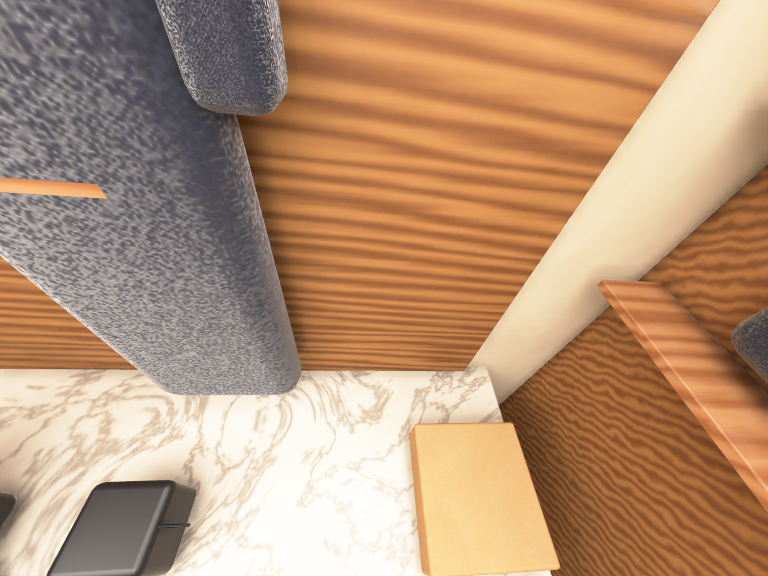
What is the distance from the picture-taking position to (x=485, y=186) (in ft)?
1.70

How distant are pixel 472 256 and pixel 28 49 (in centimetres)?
66.9

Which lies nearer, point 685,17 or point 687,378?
point 685,17

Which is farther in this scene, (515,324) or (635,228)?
(515,324)

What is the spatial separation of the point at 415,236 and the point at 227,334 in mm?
445

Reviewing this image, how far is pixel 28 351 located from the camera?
0.86 meters

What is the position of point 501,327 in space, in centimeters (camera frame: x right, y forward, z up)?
(38.6, 91.2, -13.0)

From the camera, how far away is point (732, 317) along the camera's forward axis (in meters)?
0.57

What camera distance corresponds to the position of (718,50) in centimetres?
39.9

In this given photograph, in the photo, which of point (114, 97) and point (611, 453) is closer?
point (114, 97)

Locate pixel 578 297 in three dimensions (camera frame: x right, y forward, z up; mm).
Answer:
(568, 811, -28)

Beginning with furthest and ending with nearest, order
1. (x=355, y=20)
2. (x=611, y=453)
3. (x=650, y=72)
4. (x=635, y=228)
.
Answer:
(x=611, y=453)
(x=635, y=228)
(x=650, y=72)
(x=355, y=20)

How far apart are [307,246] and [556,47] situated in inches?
20.31

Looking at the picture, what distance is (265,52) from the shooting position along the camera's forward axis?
0.27 meters

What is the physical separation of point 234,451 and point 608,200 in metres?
1.17

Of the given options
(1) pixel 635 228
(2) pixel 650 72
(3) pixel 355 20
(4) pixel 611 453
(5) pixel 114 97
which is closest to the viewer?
(5) pixel 114 97

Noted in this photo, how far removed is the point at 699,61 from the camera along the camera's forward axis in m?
0.41

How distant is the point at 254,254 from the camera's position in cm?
45.9

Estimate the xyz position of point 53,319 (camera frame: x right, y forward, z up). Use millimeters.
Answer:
(-895, 753, -85)

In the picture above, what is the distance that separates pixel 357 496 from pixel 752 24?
3.925 feet

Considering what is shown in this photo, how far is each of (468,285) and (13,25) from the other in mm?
751

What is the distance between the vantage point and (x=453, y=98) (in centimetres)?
41.2

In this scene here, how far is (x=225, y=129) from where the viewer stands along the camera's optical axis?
33.5cm
